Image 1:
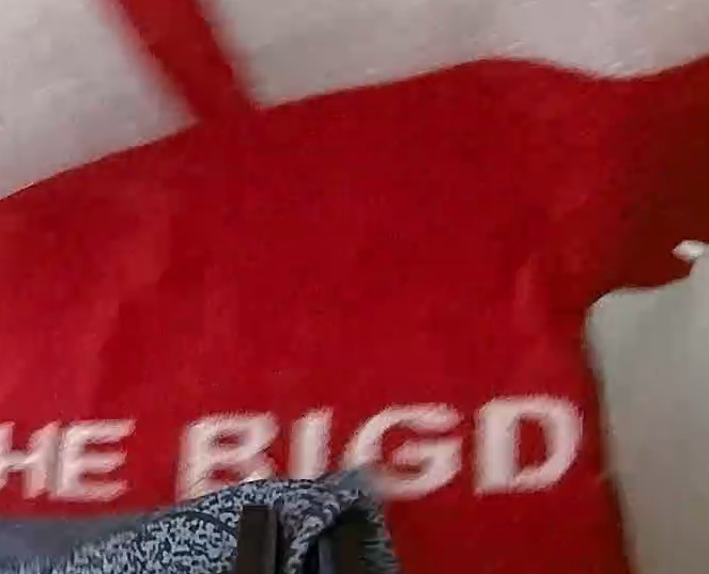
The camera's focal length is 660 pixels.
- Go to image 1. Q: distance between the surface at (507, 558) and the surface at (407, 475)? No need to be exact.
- 0.04 meters
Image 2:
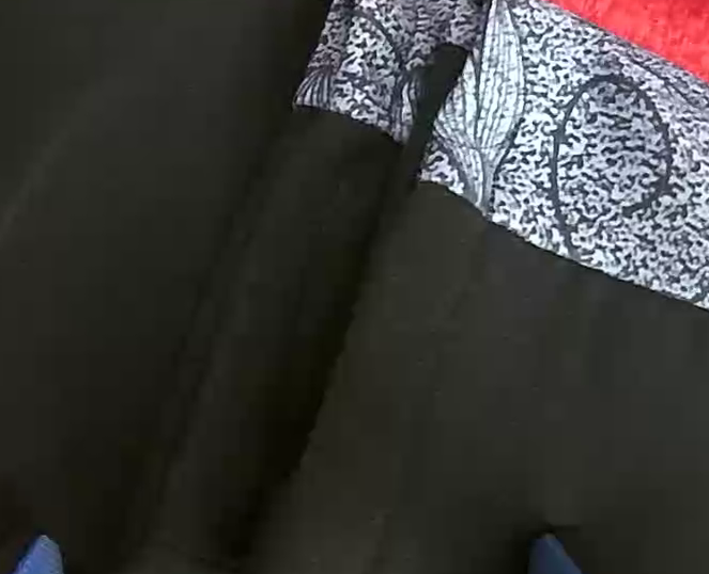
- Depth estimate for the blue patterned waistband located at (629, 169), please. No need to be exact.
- 0.12 meters
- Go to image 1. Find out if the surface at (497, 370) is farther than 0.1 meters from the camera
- Yes
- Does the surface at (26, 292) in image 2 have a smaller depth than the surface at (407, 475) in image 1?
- Yes
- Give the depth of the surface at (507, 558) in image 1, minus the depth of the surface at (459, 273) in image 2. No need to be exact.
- 0.04 meters
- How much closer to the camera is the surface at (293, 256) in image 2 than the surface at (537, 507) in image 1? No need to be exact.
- 0.04 meters
